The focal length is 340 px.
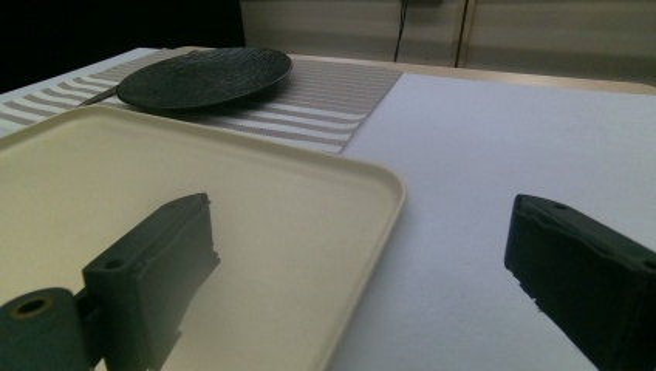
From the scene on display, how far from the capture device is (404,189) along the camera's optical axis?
0.717 ft

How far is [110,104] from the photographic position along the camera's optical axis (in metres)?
0.401

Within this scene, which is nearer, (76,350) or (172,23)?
(76,350)

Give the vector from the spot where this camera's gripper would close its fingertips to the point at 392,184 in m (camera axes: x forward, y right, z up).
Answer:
(0.118, 0.035, 0.007)

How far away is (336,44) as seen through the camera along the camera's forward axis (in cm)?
127.7

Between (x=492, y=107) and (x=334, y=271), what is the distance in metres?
0.250

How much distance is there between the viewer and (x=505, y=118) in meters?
0.313

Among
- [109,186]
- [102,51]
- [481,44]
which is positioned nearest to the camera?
[109,186]

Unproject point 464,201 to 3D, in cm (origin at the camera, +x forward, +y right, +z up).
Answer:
(22.5, 9.2, -1.1)

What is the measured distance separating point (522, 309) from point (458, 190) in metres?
0.092

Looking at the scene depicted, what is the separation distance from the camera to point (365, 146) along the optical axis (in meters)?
0.288

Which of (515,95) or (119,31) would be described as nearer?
(515,95)

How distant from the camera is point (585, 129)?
0.289 meters

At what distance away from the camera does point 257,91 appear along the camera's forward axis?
360mm

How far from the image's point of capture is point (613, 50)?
0.969m

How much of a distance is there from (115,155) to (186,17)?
3.055 ft

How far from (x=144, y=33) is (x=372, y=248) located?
3.342 feet

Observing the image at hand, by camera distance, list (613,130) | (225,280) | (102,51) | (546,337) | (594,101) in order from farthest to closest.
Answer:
(102,51) → (594,101) → (613,130) → (225,280) → (546,337)

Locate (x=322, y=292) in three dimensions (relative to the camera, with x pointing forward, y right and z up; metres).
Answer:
(0.173, -0.002, -0.056)

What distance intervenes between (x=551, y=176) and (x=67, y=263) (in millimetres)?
323

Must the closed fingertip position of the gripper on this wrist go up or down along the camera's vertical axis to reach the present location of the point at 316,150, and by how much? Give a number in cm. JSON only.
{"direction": "up", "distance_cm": 3.3}

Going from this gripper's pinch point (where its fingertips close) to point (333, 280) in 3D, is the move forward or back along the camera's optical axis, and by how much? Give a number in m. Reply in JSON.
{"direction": "forward", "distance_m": 0.066}

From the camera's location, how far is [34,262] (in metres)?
0.203

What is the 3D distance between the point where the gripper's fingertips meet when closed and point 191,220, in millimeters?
53

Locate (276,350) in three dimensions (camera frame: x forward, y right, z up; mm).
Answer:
(152, -23, -75)

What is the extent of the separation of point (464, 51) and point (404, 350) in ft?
3.999
